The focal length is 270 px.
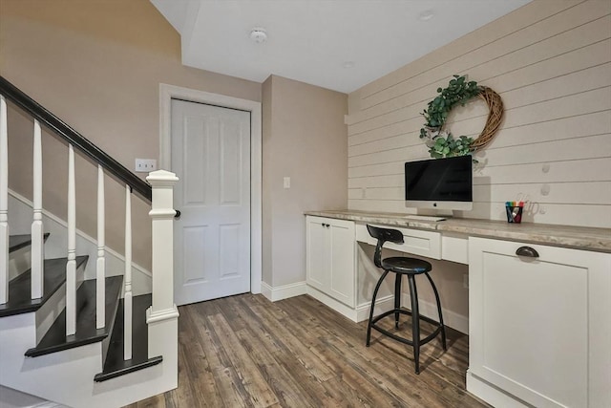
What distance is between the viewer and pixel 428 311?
239 centimetres

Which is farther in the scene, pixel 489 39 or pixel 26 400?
pixel 489 39

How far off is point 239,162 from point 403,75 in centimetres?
187

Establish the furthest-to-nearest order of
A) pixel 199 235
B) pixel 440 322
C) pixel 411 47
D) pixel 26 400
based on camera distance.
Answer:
1. pixel 199 235
2. pixel 411 47
3. pixel 440 322
4. pixel 26 400

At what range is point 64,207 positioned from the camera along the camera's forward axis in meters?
2.08

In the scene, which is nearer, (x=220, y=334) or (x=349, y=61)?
(x=220, y=334)

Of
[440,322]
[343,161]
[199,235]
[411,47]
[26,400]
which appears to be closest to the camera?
[26,400]

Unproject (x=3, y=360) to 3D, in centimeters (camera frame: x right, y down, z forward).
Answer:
(-131, 68, 115)

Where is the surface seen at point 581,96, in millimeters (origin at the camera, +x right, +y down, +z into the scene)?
(1604, -626, 1543)

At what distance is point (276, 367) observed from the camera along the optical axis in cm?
168

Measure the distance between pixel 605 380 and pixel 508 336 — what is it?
0.33m

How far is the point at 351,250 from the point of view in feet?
7.44

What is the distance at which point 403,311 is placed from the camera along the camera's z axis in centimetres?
204

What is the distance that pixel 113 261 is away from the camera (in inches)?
87.1

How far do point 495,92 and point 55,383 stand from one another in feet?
10.1

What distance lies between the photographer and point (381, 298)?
2.46 metres

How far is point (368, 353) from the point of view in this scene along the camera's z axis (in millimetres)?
1835

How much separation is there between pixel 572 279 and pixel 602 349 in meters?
0.27

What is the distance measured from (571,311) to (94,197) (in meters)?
3.07

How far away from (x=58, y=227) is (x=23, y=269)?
1.58ft

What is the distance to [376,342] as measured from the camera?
1.96 metres

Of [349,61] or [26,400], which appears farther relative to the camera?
[349,61]

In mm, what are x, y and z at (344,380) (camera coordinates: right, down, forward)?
(227, 1038, 1562)
